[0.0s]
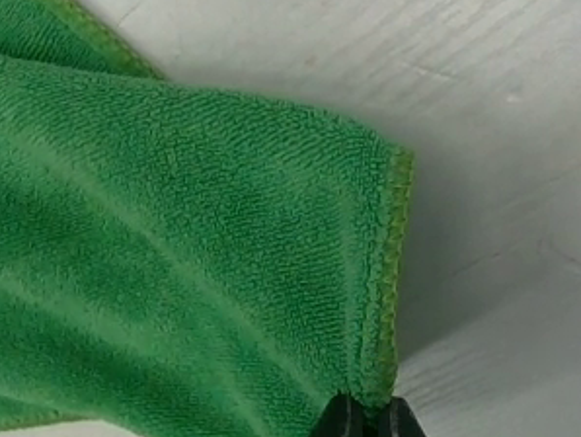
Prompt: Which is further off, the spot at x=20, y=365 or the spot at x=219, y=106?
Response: The spot at x=20, y=365.

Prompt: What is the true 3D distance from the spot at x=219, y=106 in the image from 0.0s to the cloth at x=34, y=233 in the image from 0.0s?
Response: 6.1 centimetres.

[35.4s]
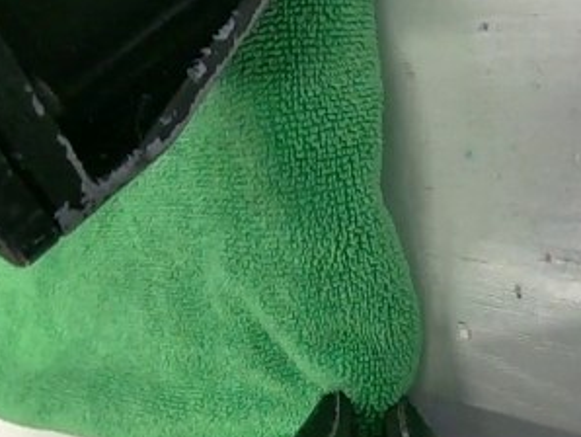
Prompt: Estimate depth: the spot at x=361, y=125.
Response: 13.5 centimetres.

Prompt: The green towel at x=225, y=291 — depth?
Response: 16.2 centimetres.

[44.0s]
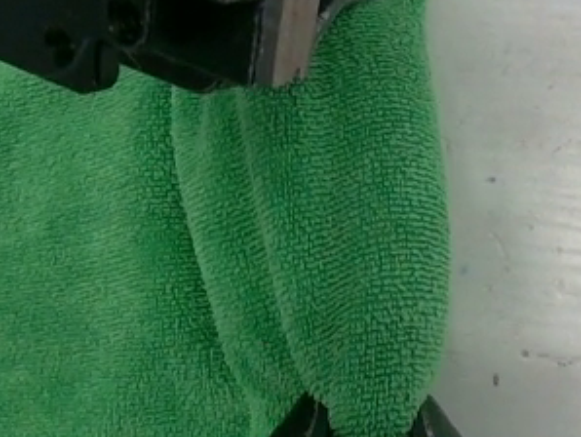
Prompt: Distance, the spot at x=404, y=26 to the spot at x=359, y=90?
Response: 1.8 centimetres.

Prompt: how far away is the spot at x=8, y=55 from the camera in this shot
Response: 8.8 centimetres.

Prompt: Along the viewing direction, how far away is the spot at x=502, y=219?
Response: 16.0 centimetres.

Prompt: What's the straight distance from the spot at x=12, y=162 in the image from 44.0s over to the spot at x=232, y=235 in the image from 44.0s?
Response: 6.6 centimetres.

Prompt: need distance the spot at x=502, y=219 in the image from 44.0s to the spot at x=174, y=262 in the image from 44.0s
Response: 7.0 centimetres.

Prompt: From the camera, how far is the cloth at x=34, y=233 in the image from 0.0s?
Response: 20.1 centimetres.

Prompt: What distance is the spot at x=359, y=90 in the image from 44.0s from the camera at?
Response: 13.6 centimetres.

